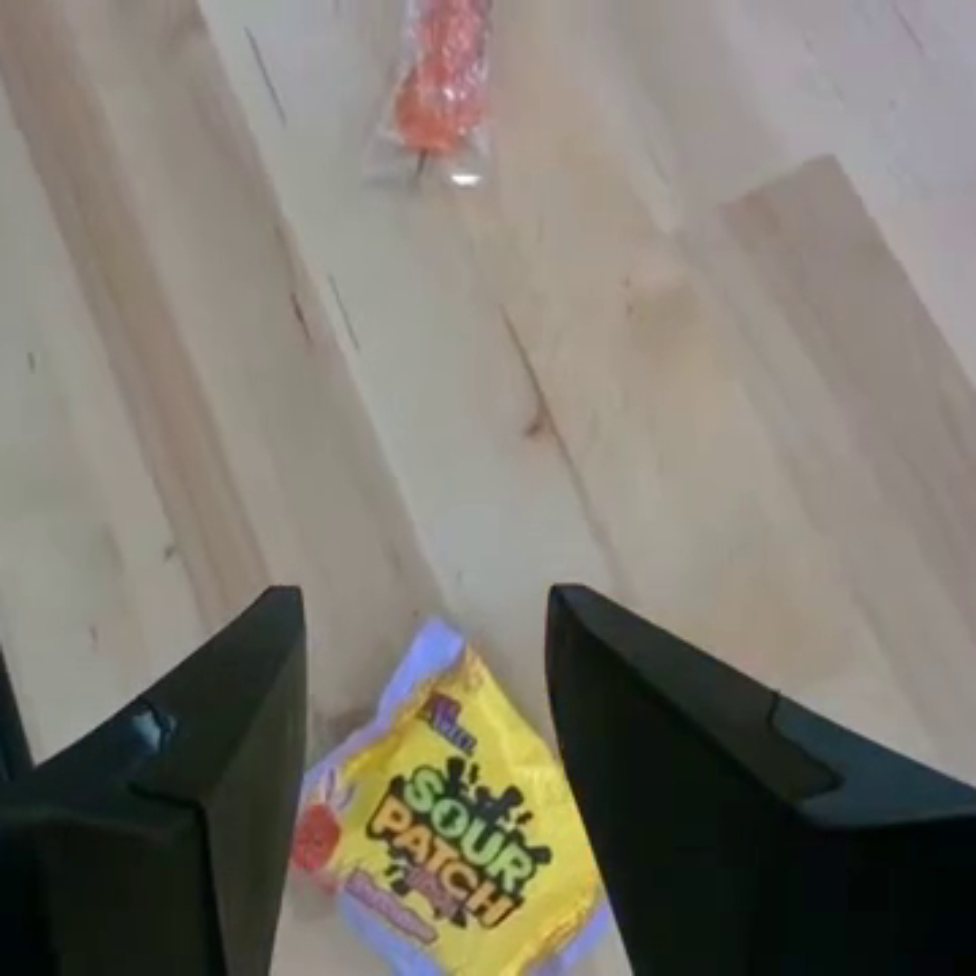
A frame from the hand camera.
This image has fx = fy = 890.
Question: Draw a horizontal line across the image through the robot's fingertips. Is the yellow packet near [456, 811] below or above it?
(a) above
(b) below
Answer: b

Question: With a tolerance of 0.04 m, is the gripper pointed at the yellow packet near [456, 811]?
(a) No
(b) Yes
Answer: a

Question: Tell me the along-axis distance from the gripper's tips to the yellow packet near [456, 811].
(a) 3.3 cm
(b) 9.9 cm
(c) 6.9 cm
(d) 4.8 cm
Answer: c

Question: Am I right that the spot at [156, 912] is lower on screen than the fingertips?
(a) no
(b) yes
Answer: b

